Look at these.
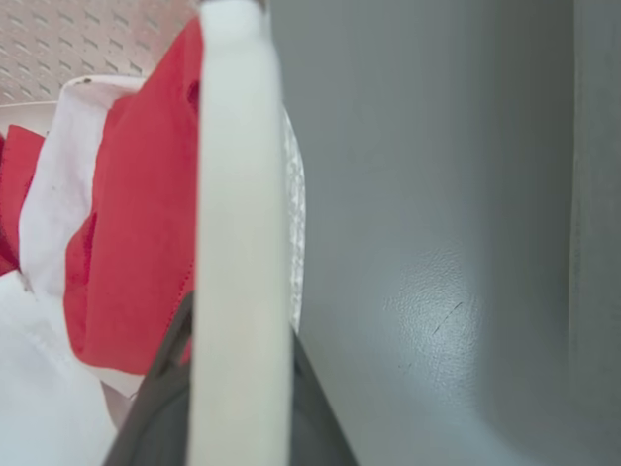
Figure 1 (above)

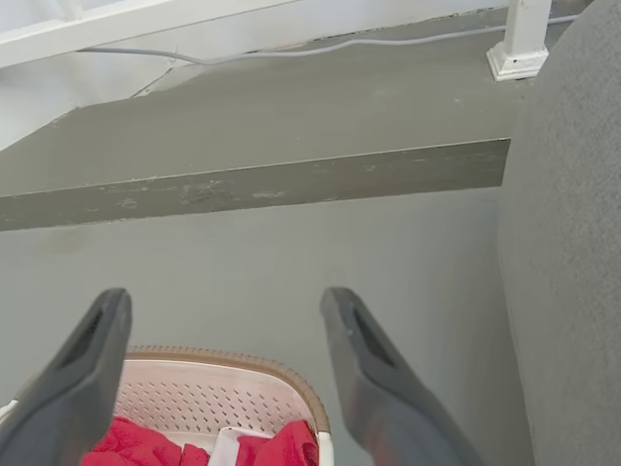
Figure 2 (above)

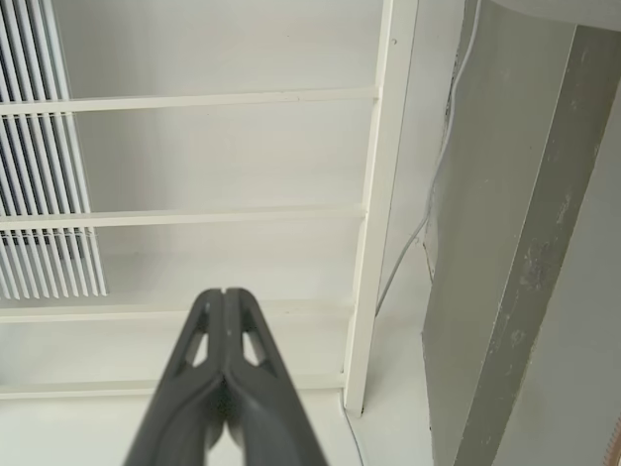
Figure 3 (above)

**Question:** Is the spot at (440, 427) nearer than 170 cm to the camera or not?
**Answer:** Yes.

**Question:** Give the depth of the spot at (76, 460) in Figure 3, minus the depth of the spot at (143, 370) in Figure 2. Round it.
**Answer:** 52 cm.

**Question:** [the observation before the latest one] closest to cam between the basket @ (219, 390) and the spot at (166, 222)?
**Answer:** The basket @ (219, 390).

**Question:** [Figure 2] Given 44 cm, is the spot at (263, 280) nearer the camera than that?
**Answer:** No.

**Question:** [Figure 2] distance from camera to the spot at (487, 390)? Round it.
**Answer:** 48 cm.

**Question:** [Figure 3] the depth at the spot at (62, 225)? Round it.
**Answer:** 80 cm.

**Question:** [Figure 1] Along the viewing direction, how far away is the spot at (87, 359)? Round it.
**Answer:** 14 cm.

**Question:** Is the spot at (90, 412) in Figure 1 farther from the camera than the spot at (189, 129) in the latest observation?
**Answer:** No.

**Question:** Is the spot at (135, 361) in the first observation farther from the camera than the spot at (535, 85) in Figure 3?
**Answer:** No.

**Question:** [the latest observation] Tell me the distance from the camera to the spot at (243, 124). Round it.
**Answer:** 102 cm.

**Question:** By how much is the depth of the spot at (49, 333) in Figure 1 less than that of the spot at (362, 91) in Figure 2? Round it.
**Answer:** 59 cm.

